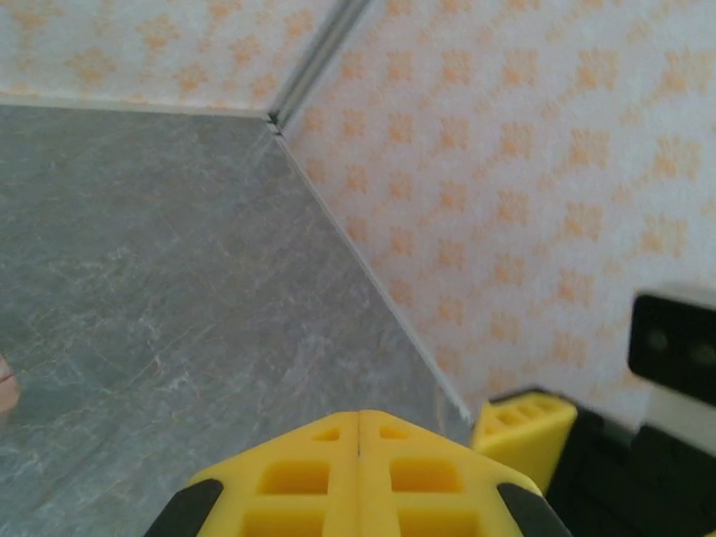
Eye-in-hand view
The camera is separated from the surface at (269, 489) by 0.069 meters.
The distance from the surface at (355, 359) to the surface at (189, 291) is 0.233 meters.
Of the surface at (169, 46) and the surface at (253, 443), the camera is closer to the surface at (253, 443).
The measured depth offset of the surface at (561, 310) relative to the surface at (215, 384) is 0.169 meters.
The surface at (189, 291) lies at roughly 0.499 meters from the camera.
